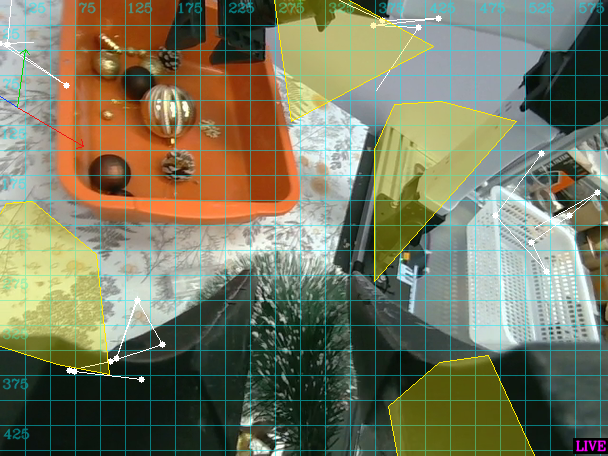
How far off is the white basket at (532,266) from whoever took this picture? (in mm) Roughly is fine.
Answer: 864 mm
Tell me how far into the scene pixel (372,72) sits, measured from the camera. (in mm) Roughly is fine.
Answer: 772 mm
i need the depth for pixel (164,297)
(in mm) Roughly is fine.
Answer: 468 mm
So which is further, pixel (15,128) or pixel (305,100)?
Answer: pixel (305,100)
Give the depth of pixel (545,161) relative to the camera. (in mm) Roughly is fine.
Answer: 796 mm
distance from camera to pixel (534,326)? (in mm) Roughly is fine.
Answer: 787 mm
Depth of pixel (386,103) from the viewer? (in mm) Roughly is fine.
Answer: 821 mm
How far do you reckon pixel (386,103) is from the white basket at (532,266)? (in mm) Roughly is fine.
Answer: 513 mm
